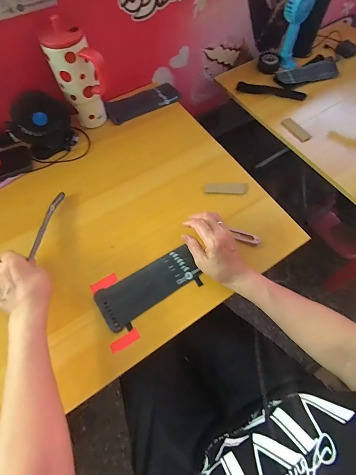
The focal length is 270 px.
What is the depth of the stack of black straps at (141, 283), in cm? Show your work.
Opposite edges: (102, 317), (196, 265)
Physical size ≈ 19.1 cm
Size in the image = sqrt((196 - 102)^2 + (317 - 265)^2) = 107 px
Distance from the camera = focal length * physical size / size in the image = 270 * 19.1 / 107 = 48.2 cm
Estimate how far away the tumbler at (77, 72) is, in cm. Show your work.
Opposite edges: (52, 15), (105, 122)
Physical size ≈ 26.6 cm
Size in the image = sqrt((105 - 52)^2 + (122 - 15)^2) = 119 px
Distance from the camera = focal length * physical size / size in the image = 270 * 26.6 / 119 = 60.4 cm
